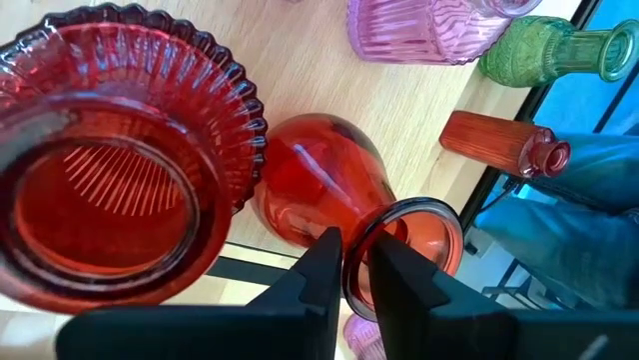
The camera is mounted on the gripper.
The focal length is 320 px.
What direction, left or right, puts the gripper in line with the green vase near 542,50?
right
For the pink translucent bottle-shaped vase near 404,31, what's the left/right correction for the gripper?
right by 2.4 cm
